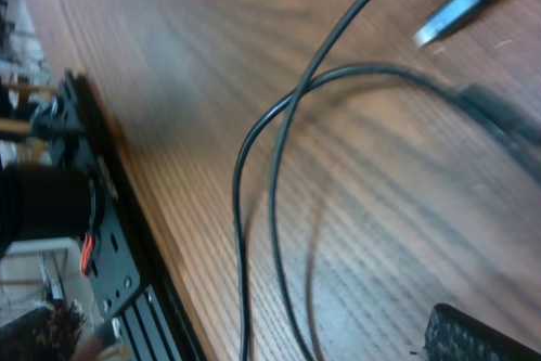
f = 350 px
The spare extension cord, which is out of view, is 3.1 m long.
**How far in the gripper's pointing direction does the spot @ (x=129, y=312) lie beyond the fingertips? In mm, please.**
~140 millimeters

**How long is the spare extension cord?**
The spare extension cord is 3.1 m long.

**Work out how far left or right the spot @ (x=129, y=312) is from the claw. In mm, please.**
Left 102 millimeters

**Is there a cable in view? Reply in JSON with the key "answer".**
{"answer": "yes"}

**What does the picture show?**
A close view of a brown wood-grain surface with dark cables lying across it and a black slotted metal part along the left side.

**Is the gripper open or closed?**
It looks open

